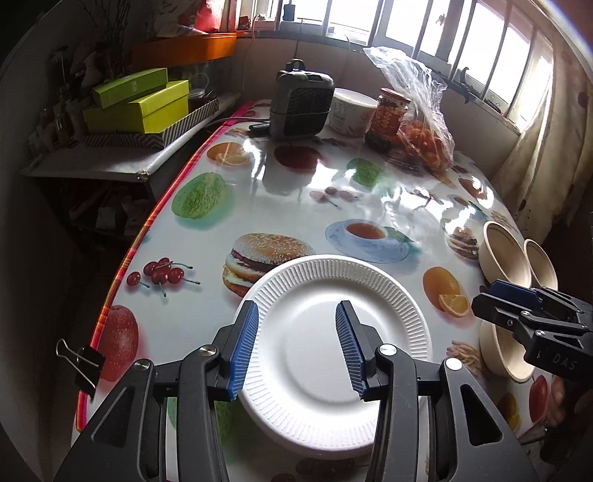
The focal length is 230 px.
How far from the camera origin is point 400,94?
339 mm

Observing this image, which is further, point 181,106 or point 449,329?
point 181,106

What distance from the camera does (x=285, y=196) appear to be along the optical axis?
0.295 meters

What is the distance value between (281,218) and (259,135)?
223 mm

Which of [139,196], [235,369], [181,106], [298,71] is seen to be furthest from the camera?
[139,196]

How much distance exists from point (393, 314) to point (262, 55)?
730mm

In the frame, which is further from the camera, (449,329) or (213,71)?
(213,71)

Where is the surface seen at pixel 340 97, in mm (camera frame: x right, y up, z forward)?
(93, 307, 383)

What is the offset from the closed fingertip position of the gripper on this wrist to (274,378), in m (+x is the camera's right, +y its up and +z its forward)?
(-0.016, -0.068, 0.030)

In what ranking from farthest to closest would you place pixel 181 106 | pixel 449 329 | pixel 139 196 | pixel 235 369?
1. pixel 139 196
2. pixel 181 106
3. pixel 449 329
4. pixel 235 369

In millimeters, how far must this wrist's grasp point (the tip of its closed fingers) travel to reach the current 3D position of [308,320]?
70

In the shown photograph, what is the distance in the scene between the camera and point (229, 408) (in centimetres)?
14.5

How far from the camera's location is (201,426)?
0.144ft

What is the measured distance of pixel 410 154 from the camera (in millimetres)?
427

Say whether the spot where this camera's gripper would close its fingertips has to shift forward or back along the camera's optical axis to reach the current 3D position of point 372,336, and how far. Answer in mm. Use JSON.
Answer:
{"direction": "back", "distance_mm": 44}

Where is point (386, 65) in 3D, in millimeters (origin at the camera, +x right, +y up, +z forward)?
(200, 400, 348)

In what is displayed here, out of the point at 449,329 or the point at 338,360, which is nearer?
the point at 338,360

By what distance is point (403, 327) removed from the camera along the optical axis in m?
0.187

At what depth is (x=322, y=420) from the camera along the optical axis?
0.142 meters

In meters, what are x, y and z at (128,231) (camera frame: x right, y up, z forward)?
(-0.455, 0.048, 0.501)

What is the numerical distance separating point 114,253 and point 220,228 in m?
0.825

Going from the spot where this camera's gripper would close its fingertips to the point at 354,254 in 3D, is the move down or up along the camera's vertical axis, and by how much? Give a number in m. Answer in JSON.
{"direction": "up", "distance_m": 0.028}

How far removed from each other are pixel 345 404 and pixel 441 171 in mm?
522

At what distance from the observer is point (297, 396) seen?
0.156 meters

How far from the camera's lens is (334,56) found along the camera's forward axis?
0.482 metres

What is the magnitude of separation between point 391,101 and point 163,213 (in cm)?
43.0

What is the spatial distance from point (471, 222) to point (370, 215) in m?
0.238
